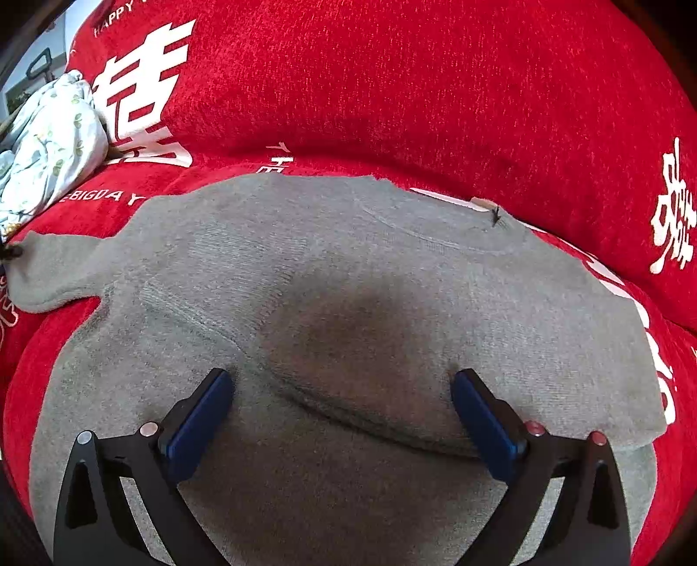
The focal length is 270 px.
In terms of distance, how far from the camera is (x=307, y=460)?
3.53 inches

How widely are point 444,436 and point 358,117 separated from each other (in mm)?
262

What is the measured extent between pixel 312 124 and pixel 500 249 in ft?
0.72

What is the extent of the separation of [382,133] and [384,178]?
0.187ft

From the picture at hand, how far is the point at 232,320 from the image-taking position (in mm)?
124

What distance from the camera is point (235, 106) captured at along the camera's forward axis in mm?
228

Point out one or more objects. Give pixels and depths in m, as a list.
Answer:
- red sofa cover (436, 87): 0.174 m
- small grey knit sweater (349, 305): 0.141 m

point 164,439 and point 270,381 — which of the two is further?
point 270,381

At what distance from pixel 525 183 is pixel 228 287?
0.923ft

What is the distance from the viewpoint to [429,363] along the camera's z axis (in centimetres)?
12.0

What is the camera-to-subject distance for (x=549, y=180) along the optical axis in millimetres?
188

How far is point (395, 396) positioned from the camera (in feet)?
0.35

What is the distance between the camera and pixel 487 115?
0.569 ft

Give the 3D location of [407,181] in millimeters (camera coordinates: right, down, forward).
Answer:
(74, -130, 272)

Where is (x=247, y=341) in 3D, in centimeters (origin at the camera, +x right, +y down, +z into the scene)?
(-4.3, 2.0, 11.7)

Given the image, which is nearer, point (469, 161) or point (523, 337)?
point (523, 337)

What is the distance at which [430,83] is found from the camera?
17.3 cm

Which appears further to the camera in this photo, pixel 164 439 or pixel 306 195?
pixel 306 195
